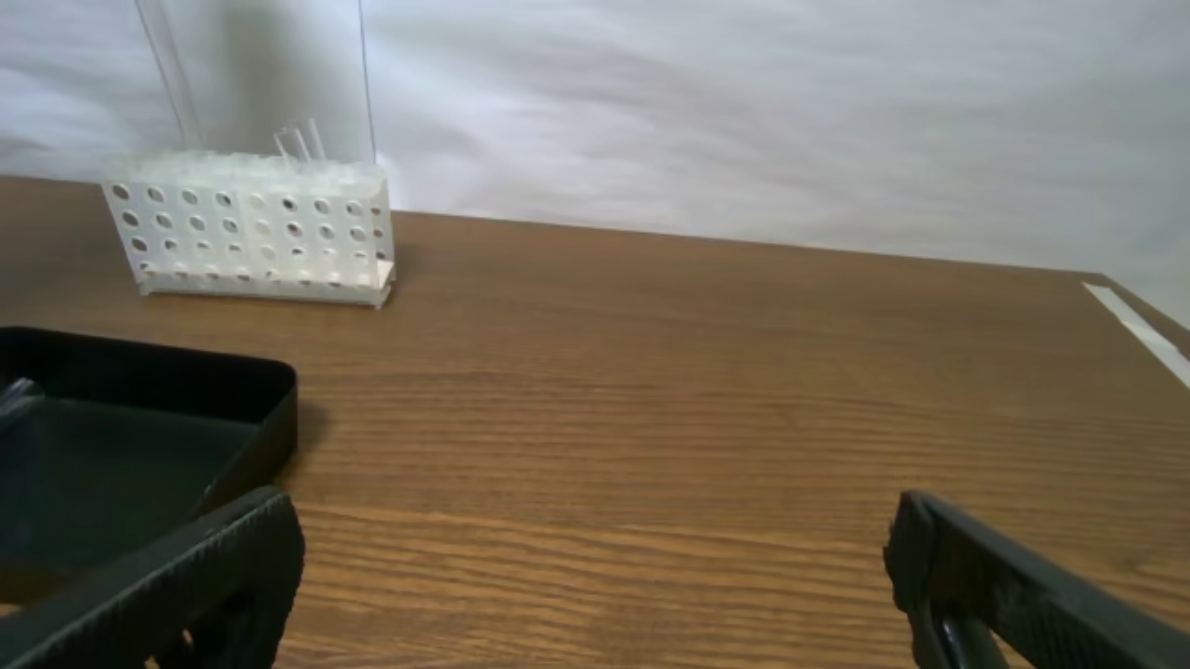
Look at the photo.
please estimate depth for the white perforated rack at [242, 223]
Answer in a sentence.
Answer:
The white perforated rack at [242, 223] sits 43.2 cm from the camera.
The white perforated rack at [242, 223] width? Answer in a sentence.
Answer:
The breadth of the white perforated rack at [242, 223] is about 10.5 cm.
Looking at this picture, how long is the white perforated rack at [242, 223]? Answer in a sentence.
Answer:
At its longest, the white perforated rack at [242, 223] measures roughly 19.1 cm.
